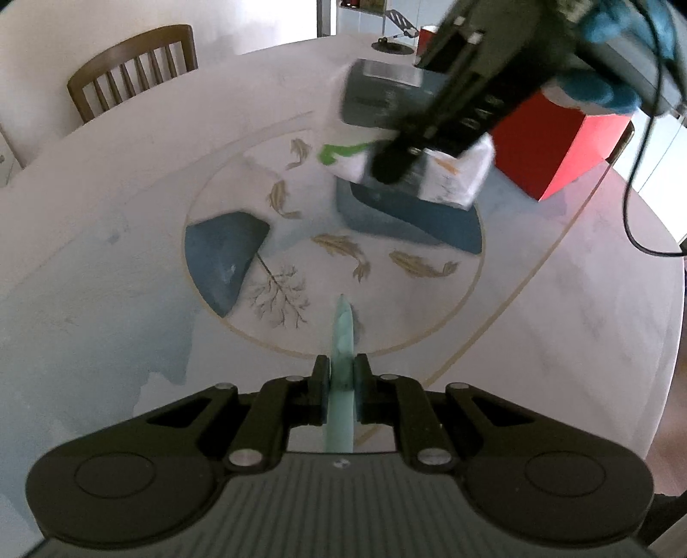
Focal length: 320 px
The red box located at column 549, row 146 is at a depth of 225 mm.
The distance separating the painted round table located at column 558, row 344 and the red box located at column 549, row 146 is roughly 174 mm.
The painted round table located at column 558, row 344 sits 192 mm from the camera.
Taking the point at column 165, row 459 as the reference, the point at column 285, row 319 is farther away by 135 mm.
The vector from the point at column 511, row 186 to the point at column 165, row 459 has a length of 341 mm.
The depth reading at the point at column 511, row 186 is 285 mm.
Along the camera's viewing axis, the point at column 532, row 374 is 179 mm out.
